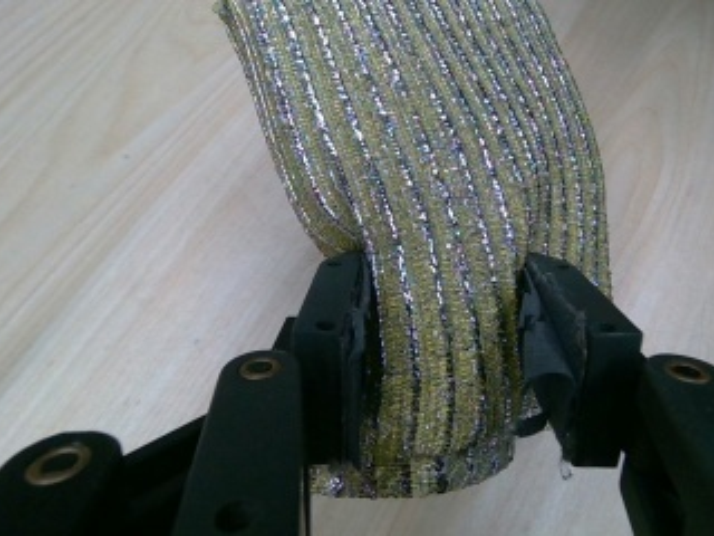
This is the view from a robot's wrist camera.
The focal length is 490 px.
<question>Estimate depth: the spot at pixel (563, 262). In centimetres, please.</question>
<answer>9 centimetres</answer>
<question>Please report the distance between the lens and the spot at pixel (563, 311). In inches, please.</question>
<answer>3 inches</answer>
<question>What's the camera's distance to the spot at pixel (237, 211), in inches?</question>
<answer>7 inches</answer>
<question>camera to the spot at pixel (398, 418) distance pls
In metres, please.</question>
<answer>0.09 metres</answer>
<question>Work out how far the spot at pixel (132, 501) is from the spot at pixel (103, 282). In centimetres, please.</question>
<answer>13 centimetres</answer>
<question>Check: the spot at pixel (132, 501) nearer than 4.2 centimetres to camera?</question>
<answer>No</answer>
